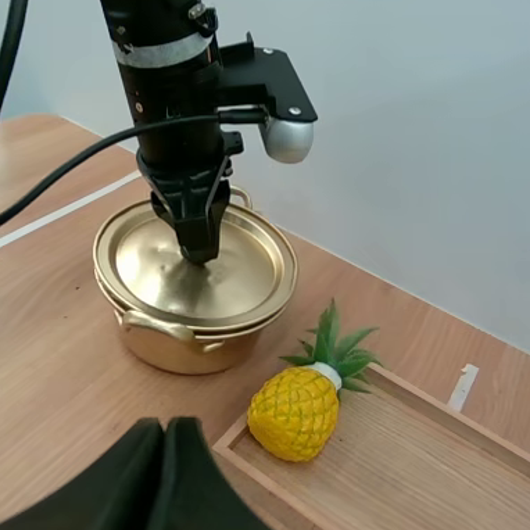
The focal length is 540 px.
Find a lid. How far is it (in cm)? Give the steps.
Location: (222, 296)
Edge pixels: (96, 264), (295, 271)
Apparent size = √((295 − 96)² + (271 − 264)²) = 199 px
Physical size ≈ 16.5 cm
Depth = focal length × physical size / apparent size = 540 × 16.5 / 199 = 44.8 cm
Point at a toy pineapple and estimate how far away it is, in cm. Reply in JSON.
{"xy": [294, 411], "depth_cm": 36.1}
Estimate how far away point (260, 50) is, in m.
0.357
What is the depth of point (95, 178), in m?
0.664
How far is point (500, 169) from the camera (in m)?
0.466
